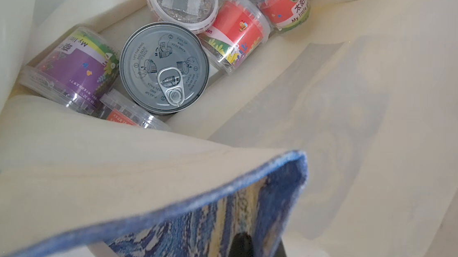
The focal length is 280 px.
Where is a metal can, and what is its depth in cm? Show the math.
Position in the image: (164, 68)
Endpoints: (124, 87), (202, 48)
Size in the image = √((202 - 124)² + (87 - 48)²) = 87 px
True size ≈ 7.2 cm
Distance = focal length × true size / size in the image = 280 × 7.2 / 87 = 23.2 cm
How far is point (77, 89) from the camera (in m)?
0.218
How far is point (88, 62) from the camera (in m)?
0.224
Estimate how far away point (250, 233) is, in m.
0.088
